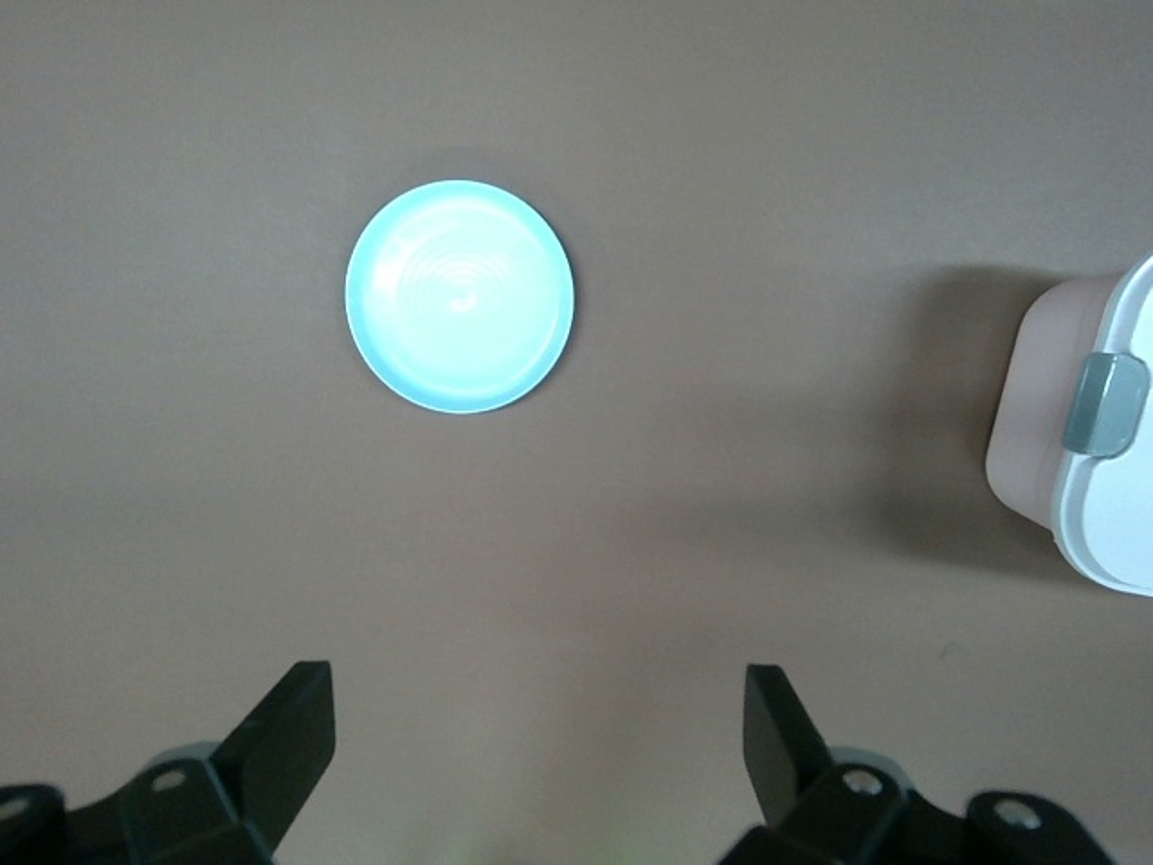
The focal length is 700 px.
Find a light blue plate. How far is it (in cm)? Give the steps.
Position in the image: (458, 287)
Edge pixels: (460, 181), (460, 411)
Apparent span = 411 - 181 = 230 px
True span ≈ 18.5 cm
Depth = focal length * true span / apparent span = 700 * 18.5 / 230 = 56.3 cm
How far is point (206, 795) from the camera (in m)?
0.101
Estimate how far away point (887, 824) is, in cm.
9.5
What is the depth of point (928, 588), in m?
0.615
